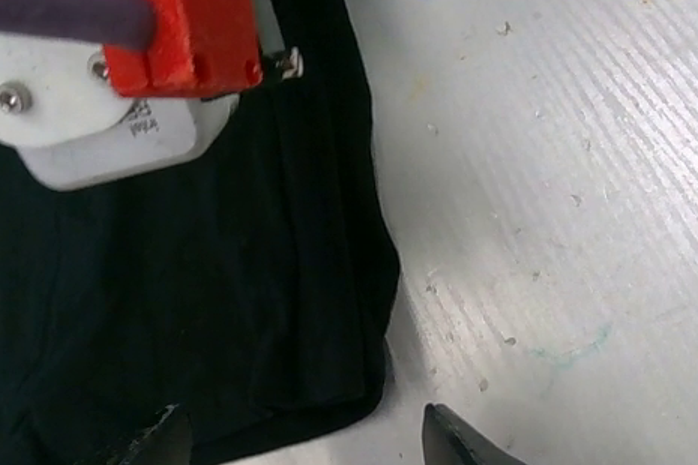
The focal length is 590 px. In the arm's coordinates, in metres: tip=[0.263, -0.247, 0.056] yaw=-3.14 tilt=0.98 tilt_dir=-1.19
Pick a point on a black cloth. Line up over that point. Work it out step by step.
Black cloth: at (221, 284)
Where the gripper would land: (369, 402)
Error right in the picture ~ -0.057 m
Error up in the picture ~ 0.038 m
Picture right, in the arm's axes = (cos(yaw), sin(yaw)) = (cos(-3.14), sin(-3.14)) = (-1.000, -0.002)
Picture up, in the arm's axes = (-sin(yaw), cos(yaw)) = (0.002, -1.000)
Move = error right * picture right + error up * picture up = -0.057 * (-1.000, -0.002) + 0.038 * (0.002, -1.000) = (0.057, -0.038) m
New position = tip + move = (0.263, -0.247) + (0.057, -0.038) = (0.320, -0.285) m
Distance to move = sqrt(0.057**2 + (-0.038)**2) = 0.069 m
Lined up before moving (within 0.02 m)? 0.069 >= 0.02, so no
